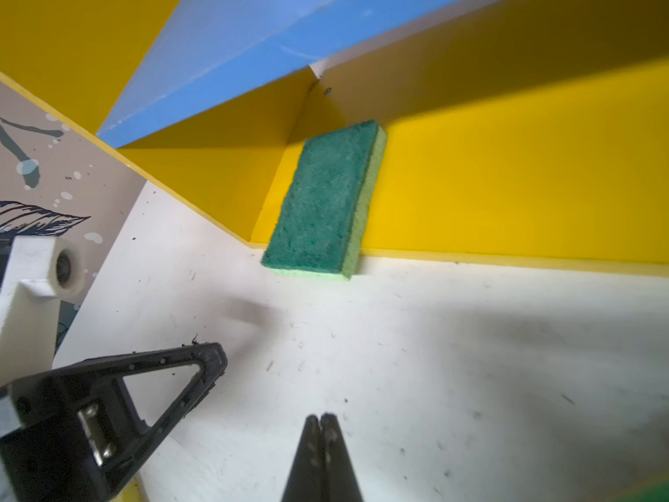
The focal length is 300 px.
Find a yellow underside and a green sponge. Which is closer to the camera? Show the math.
Yellow underside: at (562, 114), depth ≈ 16.3 cm
Green sponge: at (316, 241), depth ≈ 20.3 cm
Comparison: 16.3 < 20.3
Answer: yellow underside
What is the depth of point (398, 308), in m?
0.18
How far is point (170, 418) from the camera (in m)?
0.17
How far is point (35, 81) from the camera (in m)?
0.18
